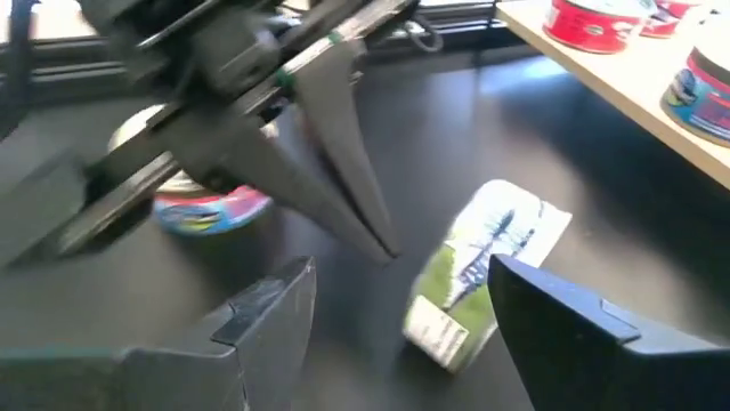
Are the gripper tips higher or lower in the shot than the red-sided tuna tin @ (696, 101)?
lower

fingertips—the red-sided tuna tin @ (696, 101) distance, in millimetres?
roughly 260mm

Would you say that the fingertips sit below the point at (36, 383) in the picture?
no

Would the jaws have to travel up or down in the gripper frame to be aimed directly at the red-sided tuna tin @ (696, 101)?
up

